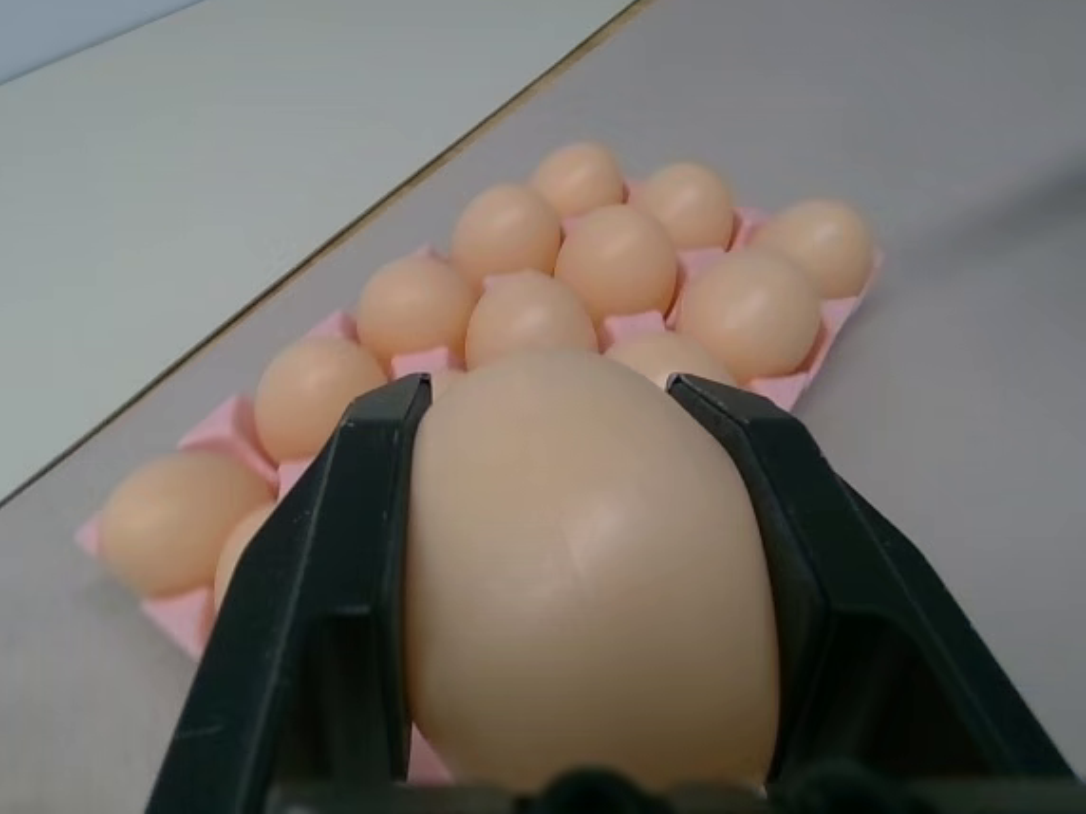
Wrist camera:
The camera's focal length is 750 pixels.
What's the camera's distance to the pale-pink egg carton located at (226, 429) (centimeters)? 20
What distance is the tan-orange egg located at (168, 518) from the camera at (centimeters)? 16
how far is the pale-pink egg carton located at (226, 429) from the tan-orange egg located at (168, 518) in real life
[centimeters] 4
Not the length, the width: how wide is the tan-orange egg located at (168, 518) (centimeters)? 4
